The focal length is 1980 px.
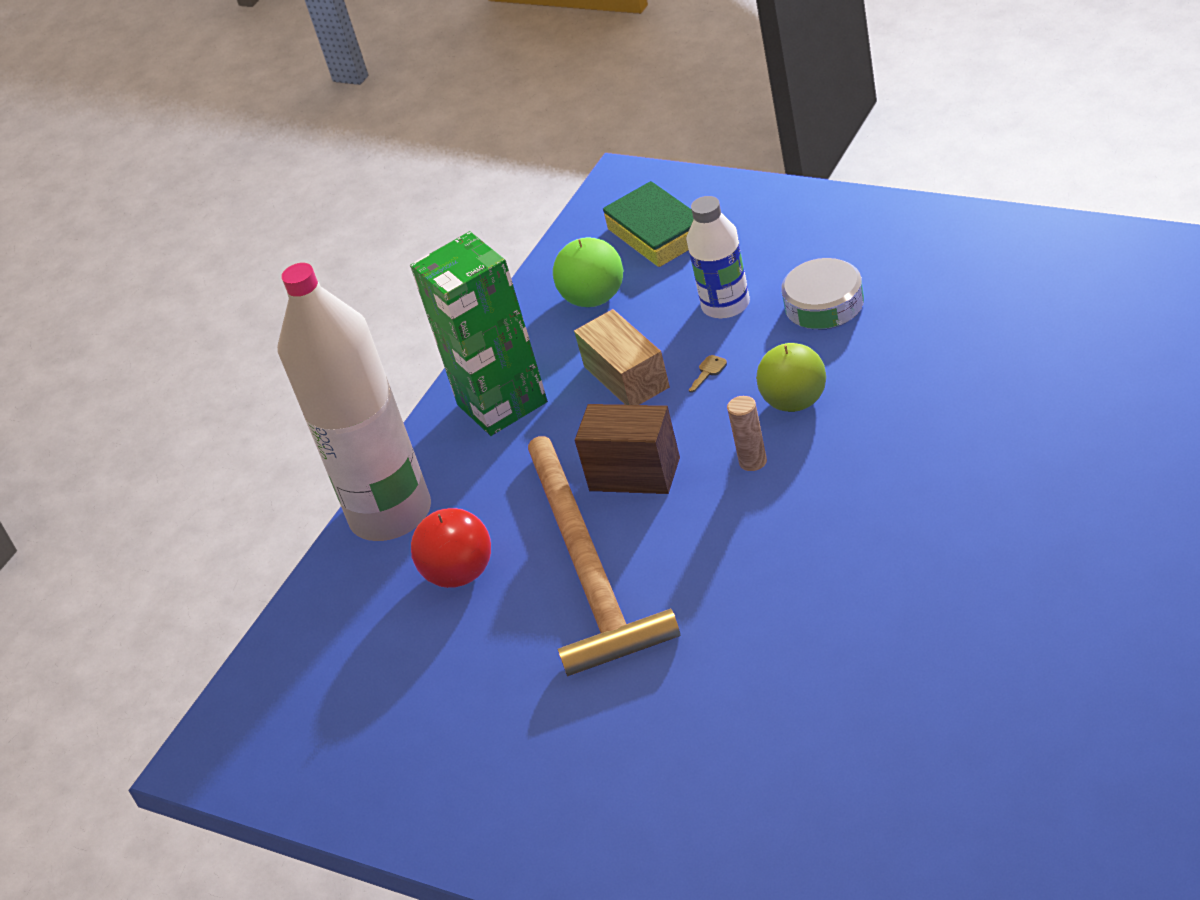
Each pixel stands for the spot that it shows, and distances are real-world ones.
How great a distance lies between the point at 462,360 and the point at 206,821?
1.731 feet

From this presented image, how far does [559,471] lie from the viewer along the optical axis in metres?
1.978

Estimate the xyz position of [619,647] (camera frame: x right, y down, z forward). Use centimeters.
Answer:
(1.8, 17.9, 179.5)

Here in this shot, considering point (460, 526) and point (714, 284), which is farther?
point (714, 284)

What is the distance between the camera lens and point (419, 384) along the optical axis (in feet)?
11.058

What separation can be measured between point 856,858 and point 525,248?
7.006 ft

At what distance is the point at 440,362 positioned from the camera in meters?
3.403

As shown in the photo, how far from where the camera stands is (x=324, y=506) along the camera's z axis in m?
3.193

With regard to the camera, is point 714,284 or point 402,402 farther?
point 402,402

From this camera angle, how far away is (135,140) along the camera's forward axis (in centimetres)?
415.1

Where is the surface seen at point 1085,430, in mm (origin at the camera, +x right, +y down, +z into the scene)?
(466, -19, 1903)

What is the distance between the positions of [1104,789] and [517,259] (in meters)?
2.139

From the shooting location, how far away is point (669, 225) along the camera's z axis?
2225mm

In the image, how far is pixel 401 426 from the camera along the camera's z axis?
1.940 m

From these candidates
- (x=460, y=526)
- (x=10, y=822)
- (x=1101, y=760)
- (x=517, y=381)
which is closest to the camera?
(x=1101, y=760)

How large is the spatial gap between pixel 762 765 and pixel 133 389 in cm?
210.8

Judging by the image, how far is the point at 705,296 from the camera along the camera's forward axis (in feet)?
6.969
